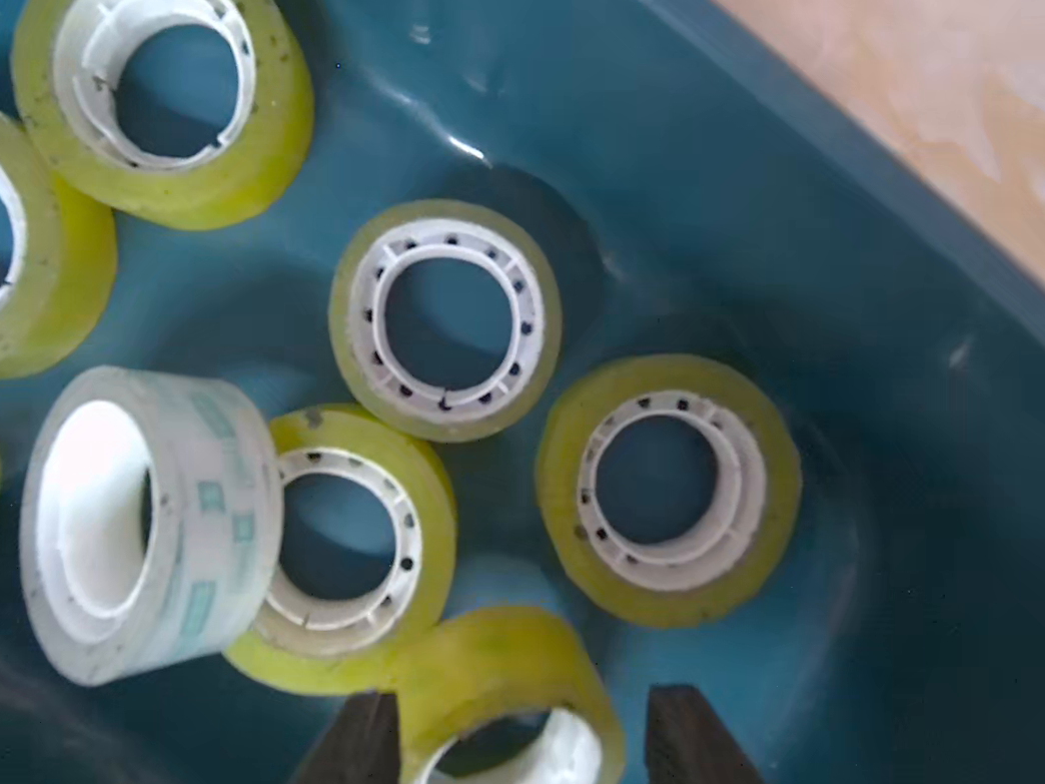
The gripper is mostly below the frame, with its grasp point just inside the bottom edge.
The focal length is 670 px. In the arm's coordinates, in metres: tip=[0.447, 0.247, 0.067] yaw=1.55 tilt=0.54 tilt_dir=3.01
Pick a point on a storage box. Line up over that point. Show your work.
Storage box: pixel (899, 270)
Going straight down, the gripper lands at: (505, 700)
Gap right in the image ≈ 0.054 m
Gap up in the image ≈ 0.063 m
Image right, in the arm's axes = (cos(yaw), sin(yaw)) = (cos(1.55), sin(1.55)) = (0.021, 1.000)
Image up, in the arm's axes = (-sin(yaw), cos(yaw)) = (-1.000, 0.021)
Move = gap right × image right + gap up × image up = 0.054 × (0.021, 1.000) + 0.063 × (-1.000, 0.021) = (-0.062, 0.055) m
Target = tip + move = (0.447, 0.247) + (-0.062, 0.055) = (0.385, 0.302) m
Length of the move = √((-0.062)² + 0.055²) = 0.083 m
Already lined up (within 0.02 m)? 0.083 ≥ 0.02, so no
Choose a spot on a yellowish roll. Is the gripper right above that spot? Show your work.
Yellowish roll: pixel (509, 653)
Going straight down, the gripper lands at: (505, 700)
Gap right in the image ≈ 0.001 m
Gap up in the image ≈ 0.006 m
Image right, in the arm's axes = (cos(yaw), sin(yaw)) = (cos(1.55), sin(1.55)) = (0.021, 1.000)
Image up, in the arm's axes = (-sin(yaw), cos(yaw)) = (-1.000, 0.021)
Move = gap right × image right + gap up × image up = 0.001 × (0.021, 1.000) + 0.006 × (-1.000, 0.021) = (-0.006, 0.001) m
Target = tip + move = (0.447, 0.247) + (-0.006, 0.001) = (0.441, 0.248) m
Length of the move = √((-0.006)² + 0.001²) = 0.006 m
Lined up (within 0.02 m)? 0.006 < 0.02, so yes
